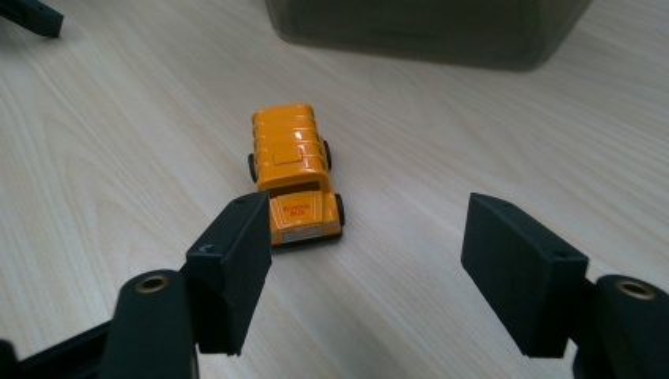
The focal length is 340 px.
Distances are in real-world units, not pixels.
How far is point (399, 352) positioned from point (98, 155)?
19.3cm

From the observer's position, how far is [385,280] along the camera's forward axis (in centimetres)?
15.5

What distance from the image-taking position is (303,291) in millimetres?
153

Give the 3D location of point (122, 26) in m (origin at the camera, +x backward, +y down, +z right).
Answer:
(-0.266, -0.129, -0.165)

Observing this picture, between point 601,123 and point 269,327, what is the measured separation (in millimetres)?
217

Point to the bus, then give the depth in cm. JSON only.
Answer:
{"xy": [294, 174], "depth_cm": 14.3}

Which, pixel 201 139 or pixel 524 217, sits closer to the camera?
pixel 524 217

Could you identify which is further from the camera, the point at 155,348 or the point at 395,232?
the point at 395,232

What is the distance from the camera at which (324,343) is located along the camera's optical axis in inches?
5.55

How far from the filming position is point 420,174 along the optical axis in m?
0.18

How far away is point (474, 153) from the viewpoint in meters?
0.19

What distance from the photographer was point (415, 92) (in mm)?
218

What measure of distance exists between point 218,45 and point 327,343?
0.712 feet

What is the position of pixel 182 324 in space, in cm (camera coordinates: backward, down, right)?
(-5.6, 2.2, -2.5)

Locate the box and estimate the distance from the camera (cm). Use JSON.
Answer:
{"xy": [426, 27], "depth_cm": 21.9}

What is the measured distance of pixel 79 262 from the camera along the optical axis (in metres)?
0.16

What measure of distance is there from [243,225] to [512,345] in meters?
0.12

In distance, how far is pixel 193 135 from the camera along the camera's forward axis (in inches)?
8.01

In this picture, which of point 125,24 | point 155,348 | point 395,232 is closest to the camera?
point 155,348
